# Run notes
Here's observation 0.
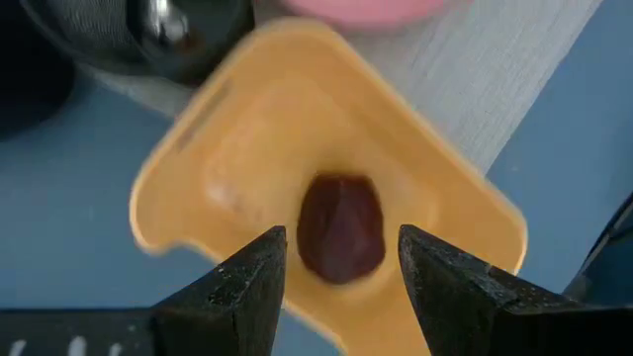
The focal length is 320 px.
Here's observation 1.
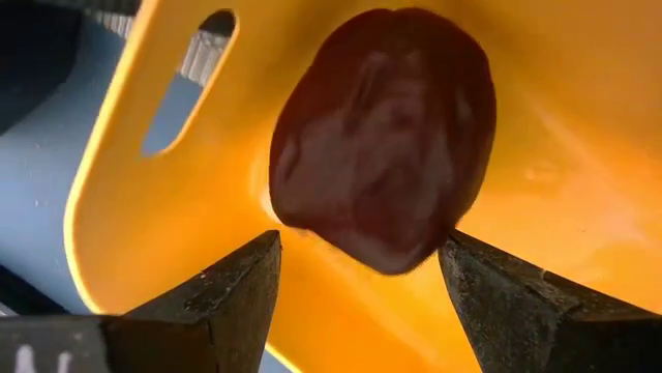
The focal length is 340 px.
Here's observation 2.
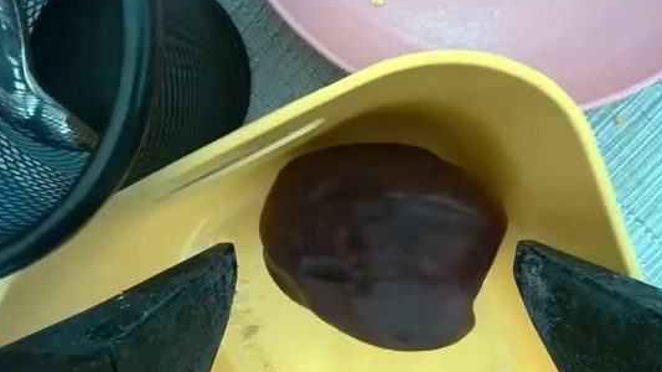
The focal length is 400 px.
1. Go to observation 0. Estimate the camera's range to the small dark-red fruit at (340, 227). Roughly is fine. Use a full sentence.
The small dark-red fruit at (340, 227) appears at a camera distance of 20 cm.
